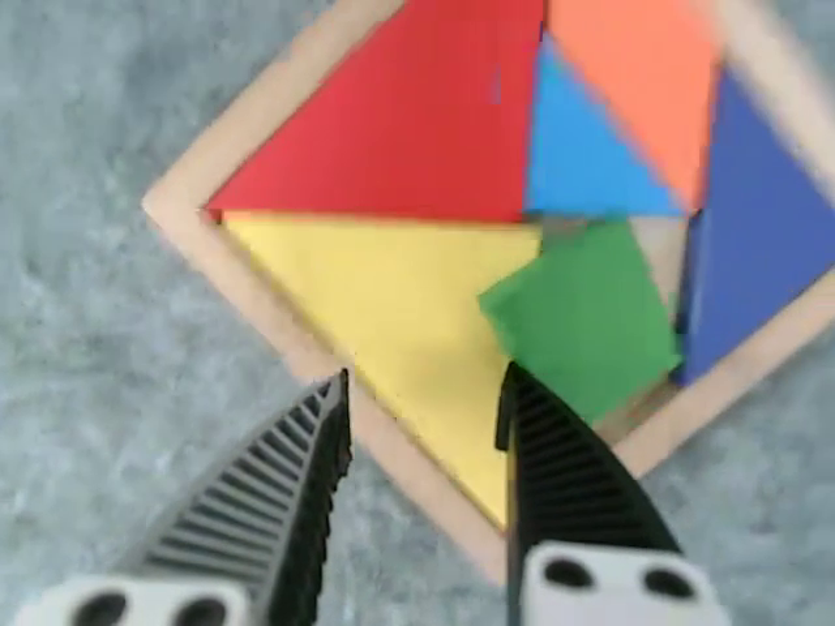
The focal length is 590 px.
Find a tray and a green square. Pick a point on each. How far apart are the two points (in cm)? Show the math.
Tray: at (183, 206), depth ≈ 11.9 cm
Green square: at (587, 320), depth ≈ 11.9 cm
Offset across the image ≈ 8.5 cm
Depth offset = 11.9 - 11.9 = 0.0 cm
Total distance = √(offset across the image² + depth offset²) = √(8.5² + 0.0²) = 8.5 cm
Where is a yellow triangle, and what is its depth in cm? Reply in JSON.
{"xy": [385, 287], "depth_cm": 12.2}
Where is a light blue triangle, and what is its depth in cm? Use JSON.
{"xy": [587, 150], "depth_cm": 11.2}
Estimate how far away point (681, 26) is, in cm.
10.6
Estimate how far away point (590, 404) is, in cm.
12.4
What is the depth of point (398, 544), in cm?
14.7
